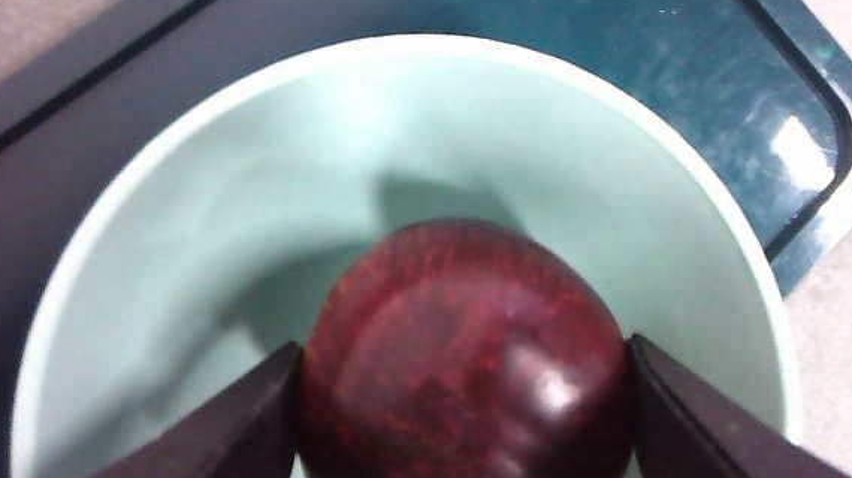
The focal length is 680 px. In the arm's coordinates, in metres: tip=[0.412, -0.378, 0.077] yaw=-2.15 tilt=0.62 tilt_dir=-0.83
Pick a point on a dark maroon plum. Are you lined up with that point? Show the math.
Dark maroon plum: at (464, 387)
Where the gripper would land if it went straight down: (472, 357)
Gap right in the image ≈ -0.006 m
Gap up in the image ≈ -0.004 m
Image right, in the arm's axes = (cos(yaw), sin(yaw)) = (cos(-2.15), sin(-2.15)) = (-0.547, -0.837)
Image up, in the arm's axes = (-sin(yaw), cos(yaw)) = (0.837, -0.547)
Move = gap right × image right + gap up × image up = -0.006 × (-0.547, -0.837) + (-0.004) × (0.837, -0.547) = (0.000, 0.007) m
New position = tip + move = (0.412, -0.378) + (0.000, 0.007) = (0.412, -0.371) m
Distance to move = √(0.000² + 0.007²) = 0.007 m
Lined up (within 0.02 m)? 0.007 < 0.02, so yes
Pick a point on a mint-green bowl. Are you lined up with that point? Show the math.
Mint-green bowl: at (426, 120)
Where the gripper would land if it went straight down: (472, 357)
Gap right in the image ≈ -0.008 m
Gap up in the image ≈ 0.047 m
Image right, in the arm's axes = (cos(yaw), sin(yaw)) = (cos(-2.15), sin(-2.15)) = (-0.547, -0.837)
Image up, in the arm's axes = (-sin(yaw), cos(yaw)) = (0.837, -0.547)
Move = gap right × image right + gap up × image up = -0.008 × (-0.547, -0.837) + 0.047 × (0.837, -0.547) = (0.044, -0.019) m
New position = tip + move = (0.412, -0.378) + (0.044, -0.019) = (0.456, -0.397) m
Distance to move = √(0.044² + (-0.019)²) = 0.048 m
Lined up (within 0.02 m)? 0.048 ≥ 0.02, so no
